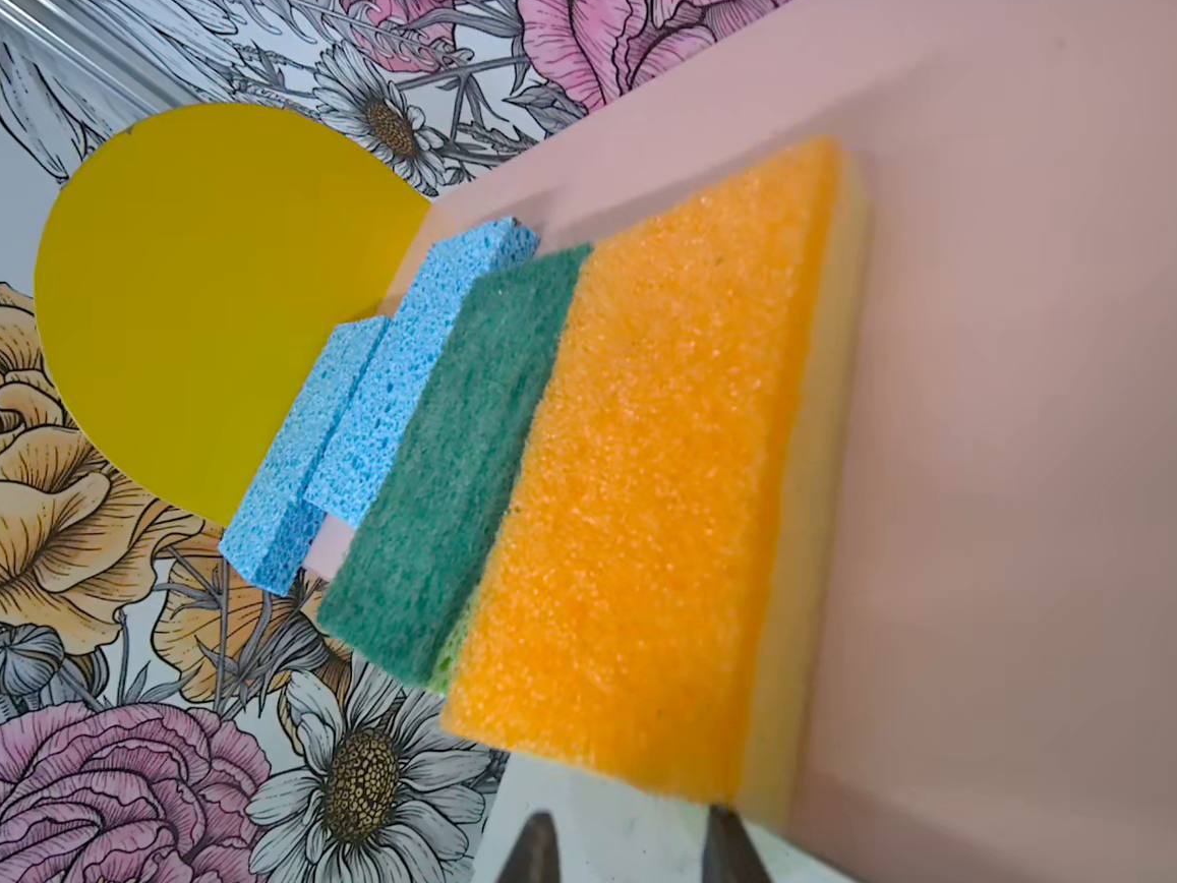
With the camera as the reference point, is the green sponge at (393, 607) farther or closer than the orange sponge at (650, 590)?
Farther.
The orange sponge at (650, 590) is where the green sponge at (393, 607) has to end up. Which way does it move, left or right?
Right.
